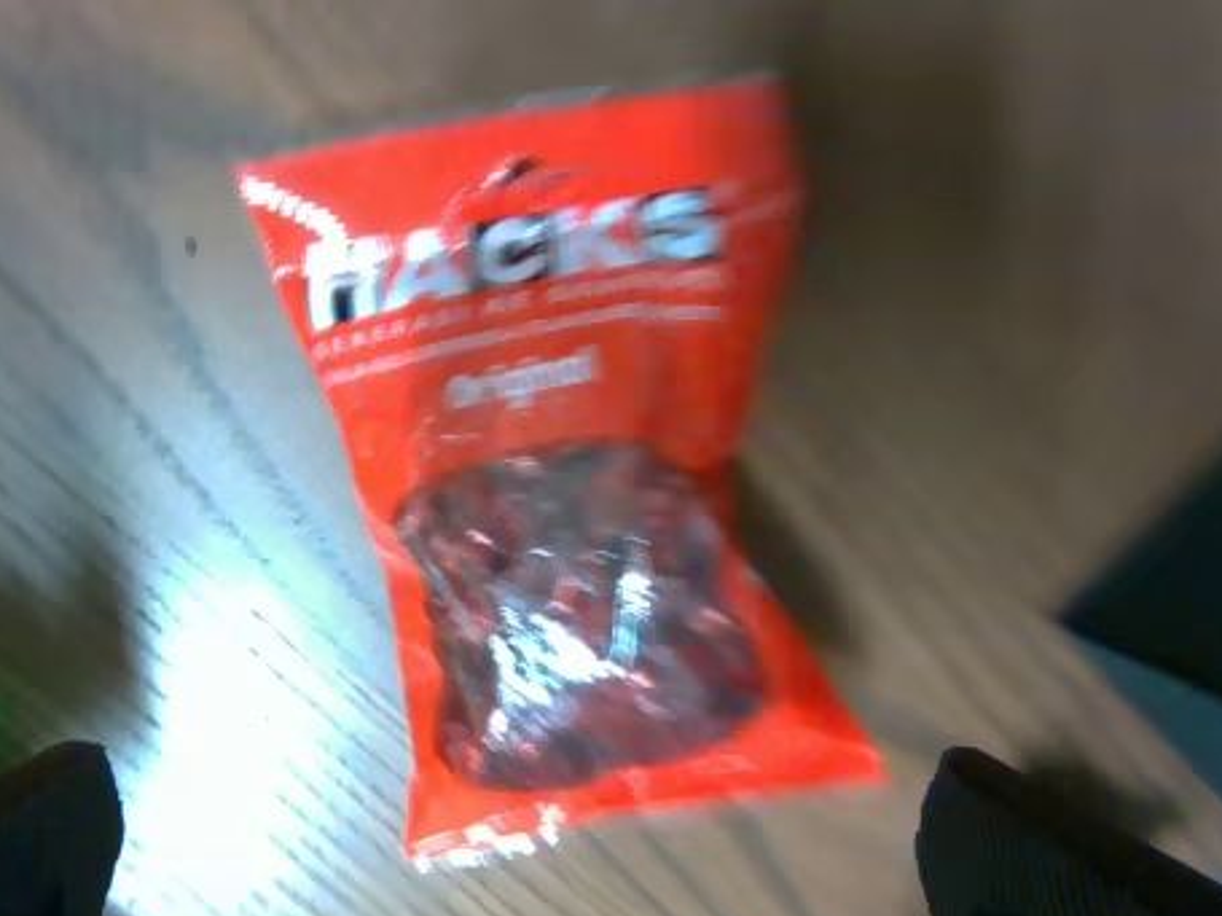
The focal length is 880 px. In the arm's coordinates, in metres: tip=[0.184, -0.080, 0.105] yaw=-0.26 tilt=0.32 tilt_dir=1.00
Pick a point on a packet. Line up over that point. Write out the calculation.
Packet: pixel (533, 256)
Spot straight below the gripper: (466, 582)
Gap right in the image ~ 0.013 m
Gap up in the image ~ 0.067 m
Image right, in the arm's axes = (cos(yaw), sin(yaw)) = (cos(-0.26), sin(-0.26)) = (0.966, -0.257)
Image up, in the arm's axes = (-sin(yaw), cos(yaw)) = (0.257, 0.966)
Move = gap right * image right + gap up * image up = 0.013 * (0.966, -0.257) + 0.067 * (0.257, 0.966) = (0.030, 0.061) m
Target = tip + move = (0.184, -0.080) + (0.030, 0.061) = (0.214, -0.019) m
Length of the move = sqrt(0.030**2 + 0.061**2) = 0.068 m
Lined up already (within 0.02 m)? 0.068 >= 0.02, so no
